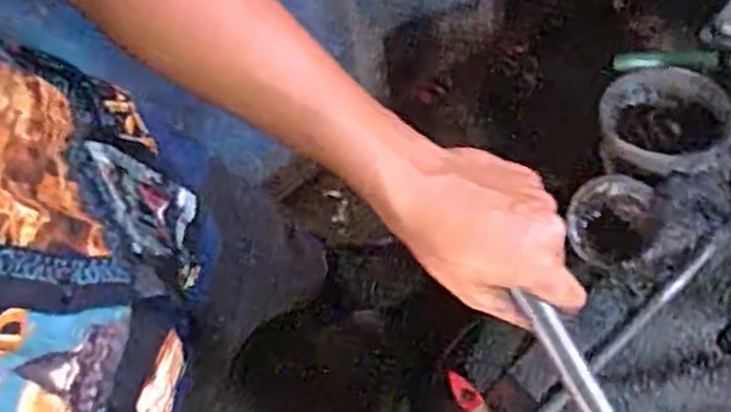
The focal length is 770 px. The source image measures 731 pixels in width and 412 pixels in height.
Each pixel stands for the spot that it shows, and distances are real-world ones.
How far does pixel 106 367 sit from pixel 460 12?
1048 mm

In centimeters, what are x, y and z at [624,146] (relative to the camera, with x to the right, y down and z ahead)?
(24.7, -5.6, 72.4)

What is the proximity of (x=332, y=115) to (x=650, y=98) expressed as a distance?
1.569ft

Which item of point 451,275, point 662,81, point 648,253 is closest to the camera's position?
point 451,275

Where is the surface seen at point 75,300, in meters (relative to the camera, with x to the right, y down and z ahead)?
(-0.143, 0.047, 0.386)

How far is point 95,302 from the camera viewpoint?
15.86 inches

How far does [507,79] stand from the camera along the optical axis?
1501mm

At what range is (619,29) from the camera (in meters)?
1.48

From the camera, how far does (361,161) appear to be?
42.5cm

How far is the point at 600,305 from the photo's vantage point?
0.75m

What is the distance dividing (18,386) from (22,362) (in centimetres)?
1.1

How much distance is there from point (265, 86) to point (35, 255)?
0.473ft

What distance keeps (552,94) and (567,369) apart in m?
1.14

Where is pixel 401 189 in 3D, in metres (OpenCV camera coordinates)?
(0.020, -0.009, 0.426)

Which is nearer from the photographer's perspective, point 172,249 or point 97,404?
point 97,404

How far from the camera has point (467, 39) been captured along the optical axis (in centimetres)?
145.7

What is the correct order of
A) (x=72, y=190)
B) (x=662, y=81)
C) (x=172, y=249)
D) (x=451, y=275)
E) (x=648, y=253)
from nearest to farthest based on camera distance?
(x=72, y=190) < (x=451, y=275) < (x=172, y=249) < (x=648, y=253) < (x=662, y=81)

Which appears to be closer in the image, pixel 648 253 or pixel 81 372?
pixel 81 372

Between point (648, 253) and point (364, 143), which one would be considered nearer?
point (364, 143)

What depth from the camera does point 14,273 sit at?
0.34m

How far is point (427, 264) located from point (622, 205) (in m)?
0.36

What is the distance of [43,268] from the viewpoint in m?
0.36

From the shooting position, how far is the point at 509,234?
428mm
